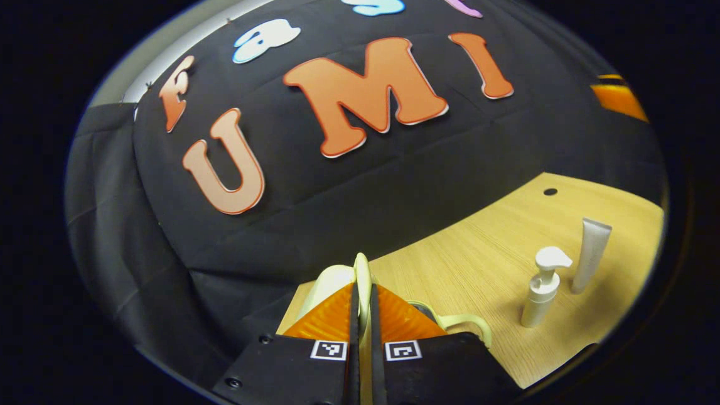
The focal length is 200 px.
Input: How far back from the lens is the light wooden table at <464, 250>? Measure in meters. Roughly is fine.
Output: 0.19
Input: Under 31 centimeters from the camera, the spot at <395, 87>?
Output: Yes.
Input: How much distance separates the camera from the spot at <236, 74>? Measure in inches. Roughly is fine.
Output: 7
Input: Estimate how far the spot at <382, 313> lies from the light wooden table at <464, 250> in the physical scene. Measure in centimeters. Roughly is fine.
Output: 14
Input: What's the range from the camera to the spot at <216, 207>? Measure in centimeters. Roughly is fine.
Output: 23
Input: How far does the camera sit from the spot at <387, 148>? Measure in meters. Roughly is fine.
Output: 0.21
